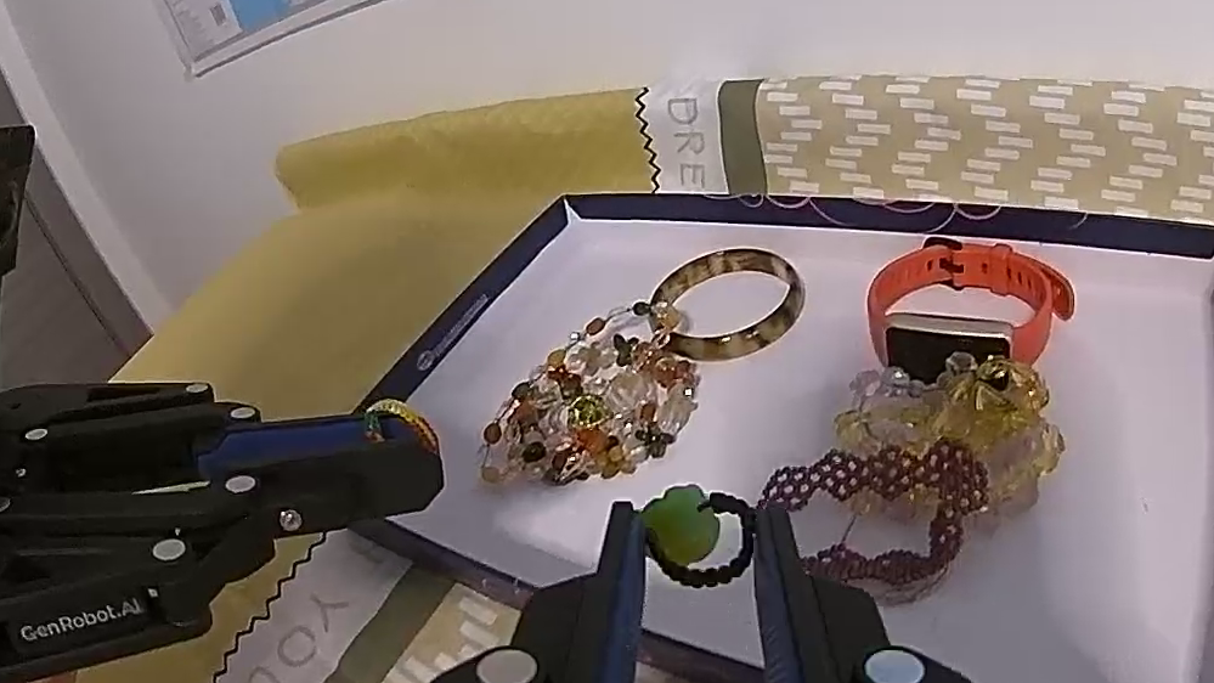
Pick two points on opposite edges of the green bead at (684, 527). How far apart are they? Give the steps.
Real size ≈ 1.4 cm
Opposite edges: (665, 492), (702, 559)
Size in pixels = √((702 − 665)² + (559 − 492)²) = 77 px
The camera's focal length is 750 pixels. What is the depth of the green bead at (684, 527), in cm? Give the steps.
Depth = focal length × real size / size in pixels = 750 × 1.4 / 77 = 13.6 cm
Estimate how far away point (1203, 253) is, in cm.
22.2
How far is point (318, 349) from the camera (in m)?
0.383
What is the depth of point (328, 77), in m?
0.549
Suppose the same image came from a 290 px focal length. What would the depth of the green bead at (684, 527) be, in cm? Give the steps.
Depth = focal length × real size / size in pixels = 290 × 1.4 / 77 = 5.3 cm
